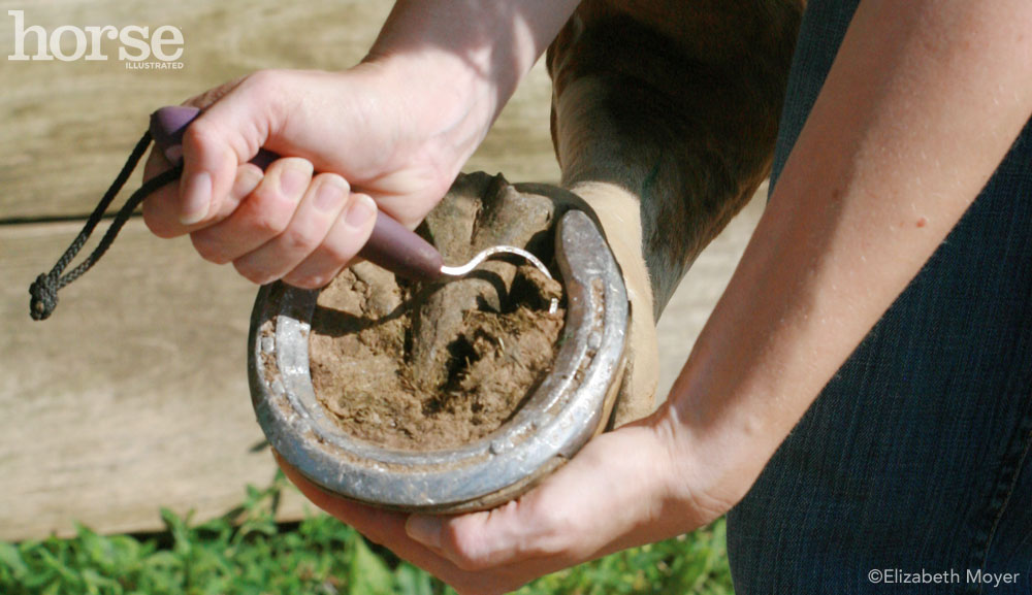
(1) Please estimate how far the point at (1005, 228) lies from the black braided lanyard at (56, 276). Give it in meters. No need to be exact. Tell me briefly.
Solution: 0.33 m
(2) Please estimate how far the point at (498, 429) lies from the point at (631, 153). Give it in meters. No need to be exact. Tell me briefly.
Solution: 0.16 m
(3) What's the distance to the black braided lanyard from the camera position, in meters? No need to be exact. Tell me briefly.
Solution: 0.53 m.
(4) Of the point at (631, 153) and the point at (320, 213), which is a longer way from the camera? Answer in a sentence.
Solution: That would be the point at (631, 153).
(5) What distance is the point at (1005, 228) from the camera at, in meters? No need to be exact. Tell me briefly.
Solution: About 0.53 m from the camera.
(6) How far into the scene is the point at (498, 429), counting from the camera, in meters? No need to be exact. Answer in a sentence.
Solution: Its depth is about 0.52 m.
